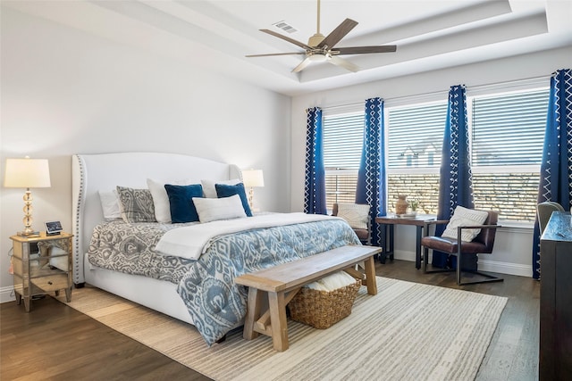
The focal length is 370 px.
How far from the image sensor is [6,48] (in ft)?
10.8

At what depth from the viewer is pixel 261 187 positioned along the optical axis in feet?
20.1

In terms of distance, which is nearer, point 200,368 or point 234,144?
point 200,368

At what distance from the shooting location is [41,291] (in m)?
3.17

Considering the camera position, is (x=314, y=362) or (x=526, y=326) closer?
(x=314, y=362)

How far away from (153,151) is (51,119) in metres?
1.15

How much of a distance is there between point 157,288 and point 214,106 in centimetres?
308

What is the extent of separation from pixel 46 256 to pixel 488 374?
3463mm

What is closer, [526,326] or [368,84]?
[526,326]

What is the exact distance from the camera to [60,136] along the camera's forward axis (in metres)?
3.68

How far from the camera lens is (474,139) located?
4809 millimetres

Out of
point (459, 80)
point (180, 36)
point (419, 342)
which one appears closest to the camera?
point (419, 342)

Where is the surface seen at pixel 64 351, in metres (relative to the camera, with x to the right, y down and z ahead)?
(-1.42, 1.04, 2.36)

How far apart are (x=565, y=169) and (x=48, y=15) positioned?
5.57m

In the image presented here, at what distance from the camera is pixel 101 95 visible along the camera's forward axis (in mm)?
3998

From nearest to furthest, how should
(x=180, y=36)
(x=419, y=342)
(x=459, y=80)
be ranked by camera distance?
1. (x=419, y=342)
2. (x=180, y=36)
3. (x=459, y=80)

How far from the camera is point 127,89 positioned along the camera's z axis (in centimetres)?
424

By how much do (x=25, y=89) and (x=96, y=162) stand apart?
890 millimetres

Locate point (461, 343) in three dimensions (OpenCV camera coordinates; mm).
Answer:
(1200, 1051, 2504)

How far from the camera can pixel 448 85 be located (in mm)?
4965

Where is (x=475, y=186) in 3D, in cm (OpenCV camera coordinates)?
(249, -5, 480)

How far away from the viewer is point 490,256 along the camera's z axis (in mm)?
4648

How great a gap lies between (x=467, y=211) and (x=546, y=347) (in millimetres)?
3432
